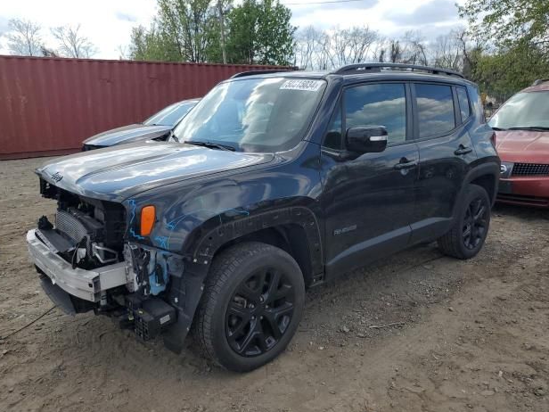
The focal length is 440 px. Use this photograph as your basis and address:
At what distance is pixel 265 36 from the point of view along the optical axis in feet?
96.9

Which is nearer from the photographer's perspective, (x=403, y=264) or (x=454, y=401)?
(x=454, y=401)

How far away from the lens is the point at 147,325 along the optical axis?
7.76 ft

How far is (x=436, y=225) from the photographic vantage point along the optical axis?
13.5 ft

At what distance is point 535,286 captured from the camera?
413 cm

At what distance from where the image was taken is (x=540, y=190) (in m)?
5.95

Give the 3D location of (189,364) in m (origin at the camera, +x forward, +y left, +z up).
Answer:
(2.94, 0.57, -1.05)

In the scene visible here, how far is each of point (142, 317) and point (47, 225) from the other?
51.2 inches

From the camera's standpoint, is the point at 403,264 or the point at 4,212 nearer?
the point at 403,264

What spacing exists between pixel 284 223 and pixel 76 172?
136 cm

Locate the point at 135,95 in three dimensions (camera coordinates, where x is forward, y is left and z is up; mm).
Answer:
(13235, 4149, 3295)

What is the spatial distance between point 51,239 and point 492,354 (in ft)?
10.3

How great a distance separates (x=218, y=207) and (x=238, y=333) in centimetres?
82

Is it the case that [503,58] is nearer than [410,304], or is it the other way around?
[410,304]

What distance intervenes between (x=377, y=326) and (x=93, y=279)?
2146 millimetres

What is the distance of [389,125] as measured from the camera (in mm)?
3618

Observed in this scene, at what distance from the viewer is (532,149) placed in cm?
620

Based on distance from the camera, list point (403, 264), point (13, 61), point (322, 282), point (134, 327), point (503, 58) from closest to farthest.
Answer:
point (134, 327)
point (322, 282)
point (403, 264)
point (13, 61)
point (503, 58)

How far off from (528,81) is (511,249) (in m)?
12.6

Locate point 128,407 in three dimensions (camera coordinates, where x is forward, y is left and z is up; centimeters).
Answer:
(256, 85, -117)

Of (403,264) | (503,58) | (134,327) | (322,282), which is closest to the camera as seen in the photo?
(134,327)

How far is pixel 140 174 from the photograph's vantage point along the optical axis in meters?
2.62

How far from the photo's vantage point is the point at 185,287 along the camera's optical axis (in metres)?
2.47
